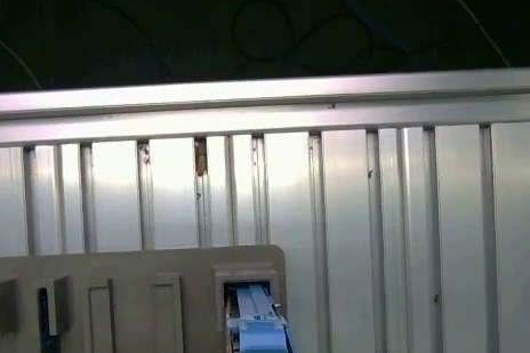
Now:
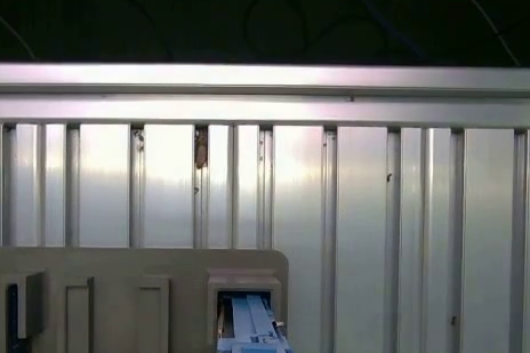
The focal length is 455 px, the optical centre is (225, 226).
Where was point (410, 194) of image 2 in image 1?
[390, 189]
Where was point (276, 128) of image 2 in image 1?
[267, 136]
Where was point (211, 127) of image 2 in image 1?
[209, 138]
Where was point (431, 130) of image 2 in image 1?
[405, 130]
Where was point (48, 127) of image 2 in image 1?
[63, 147]
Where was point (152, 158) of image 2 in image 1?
[157, 169]
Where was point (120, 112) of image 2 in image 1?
[126, 130]
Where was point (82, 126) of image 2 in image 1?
[94, 144]
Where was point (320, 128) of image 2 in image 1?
[306, 133]
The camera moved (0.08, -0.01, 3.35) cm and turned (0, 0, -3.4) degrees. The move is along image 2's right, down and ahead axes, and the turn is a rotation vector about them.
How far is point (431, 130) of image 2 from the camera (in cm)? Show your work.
Same point in image 1: (405, 130)
Lens distortion: small
With the camera's turn undone = (405, 130) rotated by (0, 0, 3.4) degrees = (410, 141)
Disparity in x = 410 - 431 = -21 px
Pixels from centre = 410 - 225 = 185 px
Depth = (focal length * move right - pixels from centre * move ahead) / disparity = (455 * 0.08 - 185 * 3.35) / (-21) = (36.4 - 619.75) / (-21) = -583.35 / (-21) = 27.8 cm
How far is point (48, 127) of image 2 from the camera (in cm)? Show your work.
Same point in image 1: (63, 147)
Lens distortion: small
With the camera's turn undone = (63, 147) rotated by (0, 0, 3.4) degrees = (68, 138)
Disparity in x = 68 - 48 = 20 px
Pixels from centre = 68 - 225 = -157 px
Depth = (focal length * move right - pixels from centre * move ahead) / disparity = (455 * 0.08 - (-157) * 3.35) / 20 = (36.4 - (-525.95)) / 20 = 562.35 / 20 = 28.1 cm
